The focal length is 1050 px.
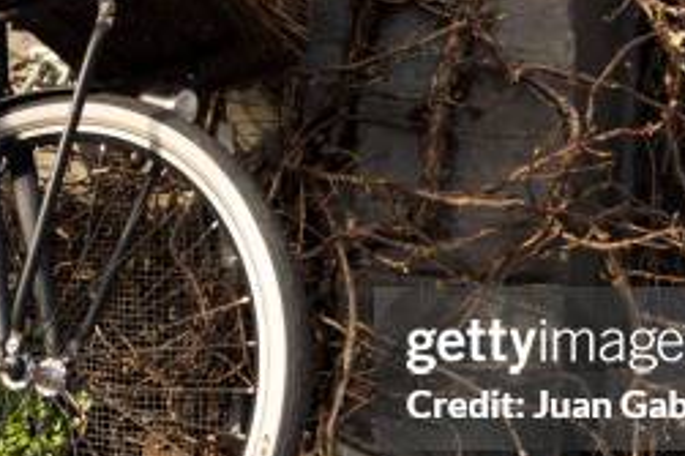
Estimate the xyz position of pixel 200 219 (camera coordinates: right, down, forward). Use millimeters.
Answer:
(-356, -21, 2605)

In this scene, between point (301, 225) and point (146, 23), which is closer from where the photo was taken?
point (146, 23)

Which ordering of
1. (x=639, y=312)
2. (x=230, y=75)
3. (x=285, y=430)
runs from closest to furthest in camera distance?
(x=285, y=430)
(x=230, y=75)
(x=639, y=312)

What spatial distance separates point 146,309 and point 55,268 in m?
0.29

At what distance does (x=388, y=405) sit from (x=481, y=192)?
60 centimetres

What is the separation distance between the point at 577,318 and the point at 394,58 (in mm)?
803

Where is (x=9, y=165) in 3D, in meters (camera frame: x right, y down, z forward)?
(-0.68, -0.13, 2.09)

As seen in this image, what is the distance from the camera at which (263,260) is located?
1838 millimetres

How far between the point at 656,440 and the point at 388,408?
0.66m

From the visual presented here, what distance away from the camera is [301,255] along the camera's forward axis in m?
2.66

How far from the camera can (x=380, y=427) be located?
275 centimetres

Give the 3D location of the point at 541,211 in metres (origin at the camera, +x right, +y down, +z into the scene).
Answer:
(0.45, -0.04, 2.49)

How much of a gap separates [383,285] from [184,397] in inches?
23.0

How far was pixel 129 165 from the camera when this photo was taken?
258cm

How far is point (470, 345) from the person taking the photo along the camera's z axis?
8.84 feet

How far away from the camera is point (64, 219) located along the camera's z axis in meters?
2.79

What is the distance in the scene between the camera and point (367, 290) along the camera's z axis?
2.69 meters

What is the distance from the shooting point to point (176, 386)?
256 centimetres

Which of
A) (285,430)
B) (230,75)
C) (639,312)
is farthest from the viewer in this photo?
(639,312)

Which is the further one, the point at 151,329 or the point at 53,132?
the point at 151,329

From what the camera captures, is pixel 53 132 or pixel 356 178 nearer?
pixel 53 132

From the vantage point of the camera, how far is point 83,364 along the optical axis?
233 centimetres

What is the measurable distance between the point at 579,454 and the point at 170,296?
3.74ft
